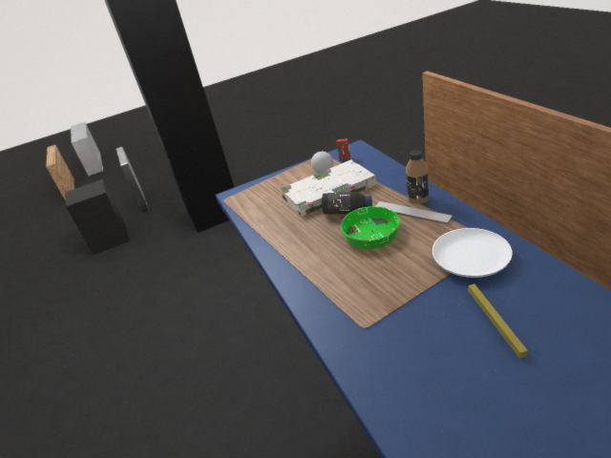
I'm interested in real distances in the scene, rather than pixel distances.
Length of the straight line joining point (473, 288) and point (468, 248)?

13.6 centimetres

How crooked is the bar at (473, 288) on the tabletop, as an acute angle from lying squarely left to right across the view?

78 degrees

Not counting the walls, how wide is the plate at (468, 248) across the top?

15.4 centimetres

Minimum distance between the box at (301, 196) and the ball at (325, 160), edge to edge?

1.1 centimetres

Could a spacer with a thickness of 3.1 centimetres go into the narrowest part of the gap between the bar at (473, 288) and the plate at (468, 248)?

No

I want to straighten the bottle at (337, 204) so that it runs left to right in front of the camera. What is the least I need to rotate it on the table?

11 degrees

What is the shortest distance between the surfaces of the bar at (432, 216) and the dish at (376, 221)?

2.6 centimetres

